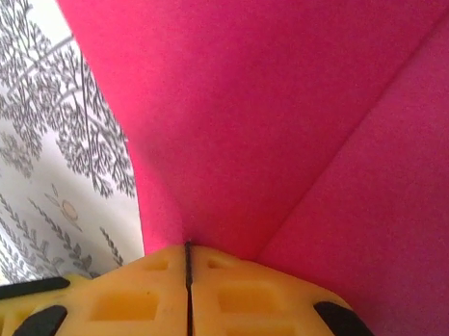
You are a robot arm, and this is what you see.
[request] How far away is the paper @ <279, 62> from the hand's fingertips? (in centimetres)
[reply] Around 5.7 centimetres, I'd say.
